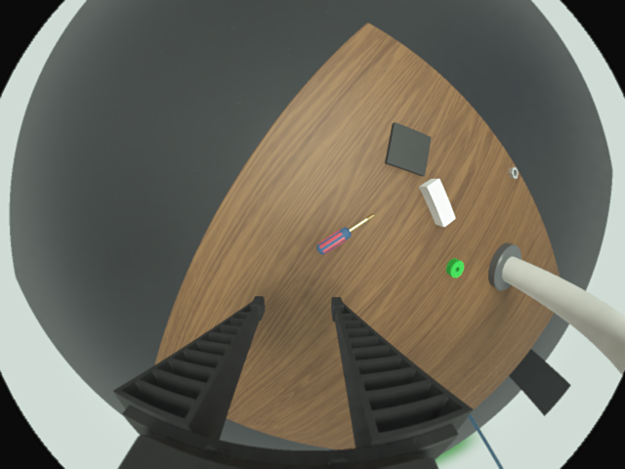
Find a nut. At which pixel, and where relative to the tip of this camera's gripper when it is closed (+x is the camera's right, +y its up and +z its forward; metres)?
(513, 173), offset (0.360, 0.159, 0.085)

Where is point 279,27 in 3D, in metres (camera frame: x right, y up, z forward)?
(-0.167, 1.054, 0.705)

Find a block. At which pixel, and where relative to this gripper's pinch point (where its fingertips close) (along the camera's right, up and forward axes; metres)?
(437, 201), offset (0.172, 0.095, 0.082)

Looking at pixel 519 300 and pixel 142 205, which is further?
pixel 142 205

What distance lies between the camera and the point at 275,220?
0.259 metres

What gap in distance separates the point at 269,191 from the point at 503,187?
385mm

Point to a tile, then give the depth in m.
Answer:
(407,149), 0.235 m

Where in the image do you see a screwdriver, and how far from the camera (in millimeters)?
[338, 237], 250 millimeters

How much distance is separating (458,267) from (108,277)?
178.3cm

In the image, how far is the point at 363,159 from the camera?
246 millimetres

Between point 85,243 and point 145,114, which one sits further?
point 85,243

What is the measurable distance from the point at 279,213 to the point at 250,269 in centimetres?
8.5

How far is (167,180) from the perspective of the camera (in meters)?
0.857

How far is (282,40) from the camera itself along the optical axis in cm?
72.7

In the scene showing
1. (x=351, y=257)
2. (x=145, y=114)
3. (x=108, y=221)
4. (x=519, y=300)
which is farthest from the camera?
(x=108, y=221)

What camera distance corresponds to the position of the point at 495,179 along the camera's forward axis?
0.252 meters

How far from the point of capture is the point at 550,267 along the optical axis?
29.7 cm

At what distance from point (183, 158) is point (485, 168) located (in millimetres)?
1105

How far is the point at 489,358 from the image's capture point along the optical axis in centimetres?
34.1

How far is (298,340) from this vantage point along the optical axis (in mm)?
298

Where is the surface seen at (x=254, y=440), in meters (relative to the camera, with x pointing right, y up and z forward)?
(-0.581, -2.055, 1.347)

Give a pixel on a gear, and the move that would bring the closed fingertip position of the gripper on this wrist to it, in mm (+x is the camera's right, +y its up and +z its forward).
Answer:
(454, 268), offset (224, 3, 111)
